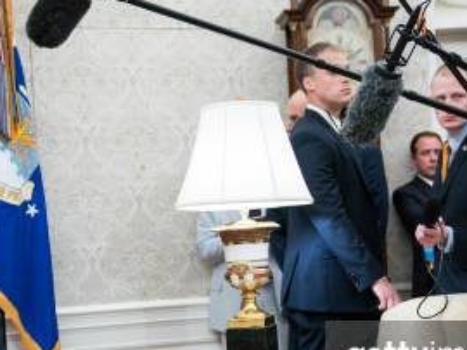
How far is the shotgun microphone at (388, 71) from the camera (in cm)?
175.4
